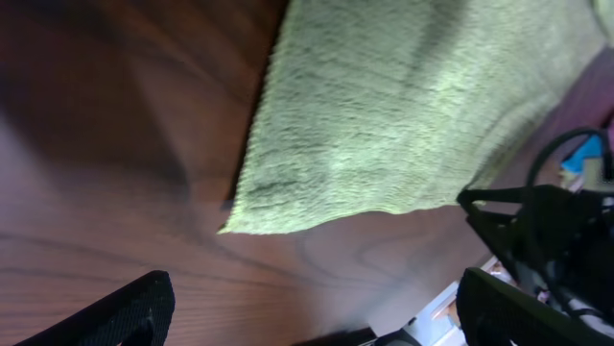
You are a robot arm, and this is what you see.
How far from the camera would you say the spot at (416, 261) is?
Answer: Approx. 423 mm
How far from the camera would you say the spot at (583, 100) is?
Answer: Approx. 357 mm
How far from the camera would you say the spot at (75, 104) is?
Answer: Approx. 77 mm
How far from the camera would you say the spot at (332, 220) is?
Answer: Approx. 198 mm
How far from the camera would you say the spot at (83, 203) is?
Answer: Approx. 96 mm
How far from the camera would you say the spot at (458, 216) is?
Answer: Approx. 378 mm
